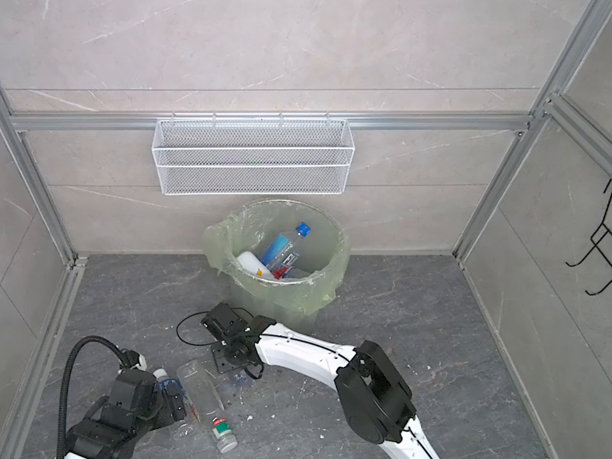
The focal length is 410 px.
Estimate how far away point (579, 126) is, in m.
0.809
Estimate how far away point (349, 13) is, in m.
0.776
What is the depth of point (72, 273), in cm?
121.8
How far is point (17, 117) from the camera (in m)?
0.922
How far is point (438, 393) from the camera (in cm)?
95.2
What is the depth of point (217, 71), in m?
0.855
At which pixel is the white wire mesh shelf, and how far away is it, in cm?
(190, 162), 95.2 cm
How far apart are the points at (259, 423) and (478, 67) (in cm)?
89.0
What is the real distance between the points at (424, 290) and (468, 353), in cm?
20.9
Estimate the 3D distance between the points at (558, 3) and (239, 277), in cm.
79.1
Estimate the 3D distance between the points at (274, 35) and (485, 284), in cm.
88.4
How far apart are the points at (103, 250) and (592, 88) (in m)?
1.234
